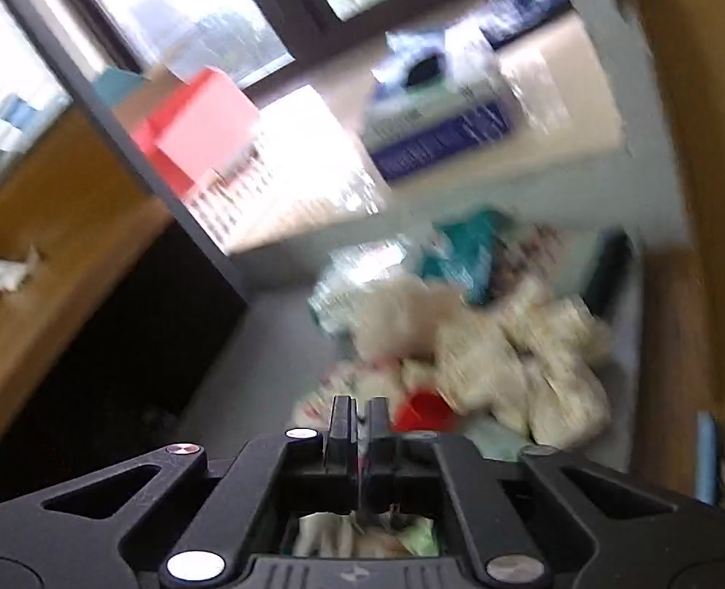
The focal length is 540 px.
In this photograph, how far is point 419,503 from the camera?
0.09 m

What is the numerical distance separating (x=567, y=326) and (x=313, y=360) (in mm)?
237

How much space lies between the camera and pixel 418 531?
0.781ft

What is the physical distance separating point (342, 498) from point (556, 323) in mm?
219

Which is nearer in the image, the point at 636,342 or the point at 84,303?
the point at 636,342

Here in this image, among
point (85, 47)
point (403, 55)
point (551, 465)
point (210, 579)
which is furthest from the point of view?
point (85, 47)

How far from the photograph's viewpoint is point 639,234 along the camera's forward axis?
1.235 ft

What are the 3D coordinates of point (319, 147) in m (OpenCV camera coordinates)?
(-0.058, -0.201, 0.730)

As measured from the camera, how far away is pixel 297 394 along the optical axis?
43.3 cm

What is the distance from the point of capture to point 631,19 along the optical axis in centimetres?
23.7

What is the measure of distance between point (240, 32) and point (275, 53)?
129 millimetres

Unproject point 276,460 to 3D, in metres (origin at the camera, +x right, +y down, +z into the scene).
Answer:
(-0.014, 0.027, 0.085)

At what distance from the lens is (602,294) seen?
0.32 m

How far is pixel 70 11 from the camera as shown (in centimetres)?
147.3

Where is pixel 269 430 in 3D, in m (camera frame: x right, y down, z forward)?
(-0.073, 0.107, 0.418)

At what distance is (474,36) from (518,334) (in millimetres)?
395

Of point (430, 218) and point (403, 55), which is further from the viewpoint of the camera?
point (403, 55)

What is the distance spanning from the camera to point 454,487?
7.6cm

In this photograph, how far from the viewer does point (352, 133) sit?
2.276 ft

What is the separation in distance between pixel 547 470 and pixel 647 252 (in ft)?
1.15

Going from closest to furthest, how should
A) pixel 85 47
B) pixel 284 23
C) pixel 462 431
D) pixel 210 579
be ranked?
pixel 210 579 → pixel 462 431 → pixel 284 23 → pixel 85 47

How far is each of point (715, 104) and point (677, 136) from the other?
4.9 centimetres

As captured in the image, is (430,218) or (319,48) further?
(319,48)
